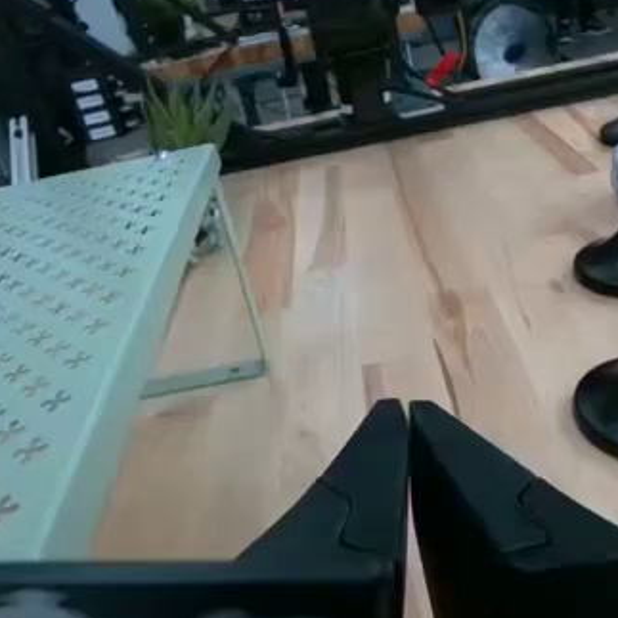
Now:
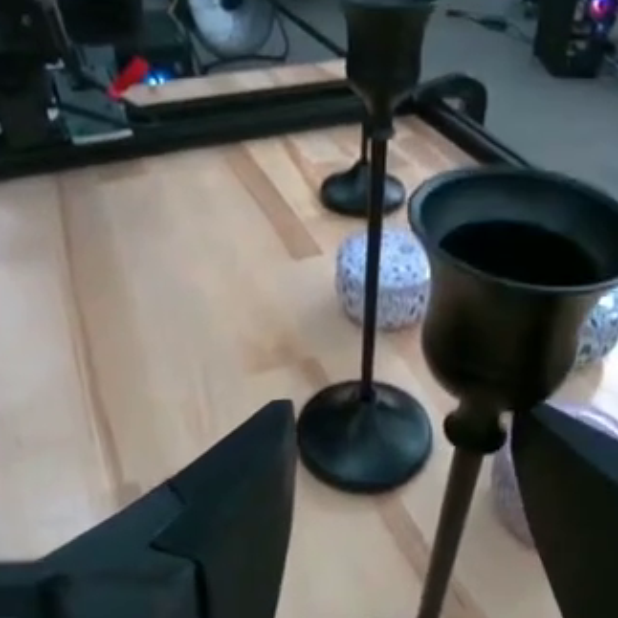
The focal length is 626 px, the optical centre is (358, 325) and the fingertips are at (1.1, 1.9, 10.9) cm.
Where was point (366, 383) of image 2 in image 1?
out of view
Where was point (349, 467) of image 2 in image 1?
[617, 270]
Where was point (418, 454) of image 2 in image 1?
out of view
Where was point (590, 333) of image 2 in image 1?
out of view
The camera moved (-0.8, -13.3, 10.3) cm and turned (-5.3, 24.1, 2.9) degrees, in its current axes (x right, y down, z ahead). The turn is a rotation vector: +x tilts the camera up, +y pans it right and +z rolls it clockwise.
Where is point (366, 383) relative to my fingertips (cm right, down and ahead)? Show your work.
Match in image 1: out of view, so can't triangulate
Depth ≈ 29.8 cm
Right of the camera = (x − centre x) × depth / focal length = (366 − 358) × 29.8 / 626 = 0.4 cm
Down from the camera = (y − centre y) × depth / focal length = (383 − 325) × 29.8 / 626 = 2.8 cm
From the fingertips = (right, down, depth) − fingertips = (0.4, 2.8, 29.8) − (1.1, 1.9, 10.9) = (-0.7, 0.9, 18.9) cm
Would closing now pinch that exact spot? no
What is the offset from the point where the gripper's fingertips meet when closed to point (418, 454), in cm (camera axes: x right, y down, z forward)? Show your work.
Match in image 1: out of view, so can't triangulate
Depth ≈ 29.9 cm
Right of the camera = (x − centre x) × depth / focal length = (418 − 358) × 29.9 / 626 = 2.9 cm
Down from the camera = (y − centre y) × depth / focal length = (454 − 325) × 29.9 / 626 = 6.2 cm
From the fingertips = (right, down, depth) − fingertips = (2.9, 6.2, 29.9) − (1.1, 1.9, 10.9) = (1.8, 4.3, 19.0) cm
Would closing now pinch that exact spot? no
